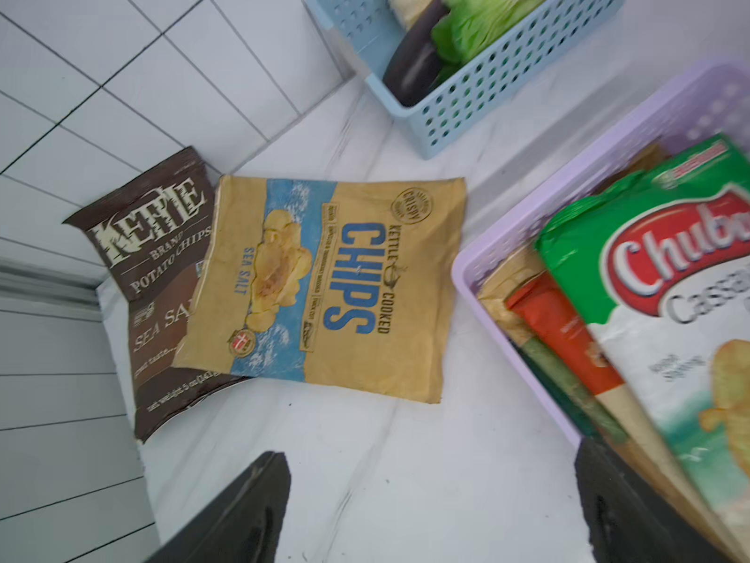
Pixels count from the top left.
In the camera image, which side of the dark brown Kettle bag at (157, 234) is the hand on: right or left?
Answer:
right
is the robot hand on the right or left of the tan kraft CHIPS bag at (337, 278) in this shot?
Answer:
right
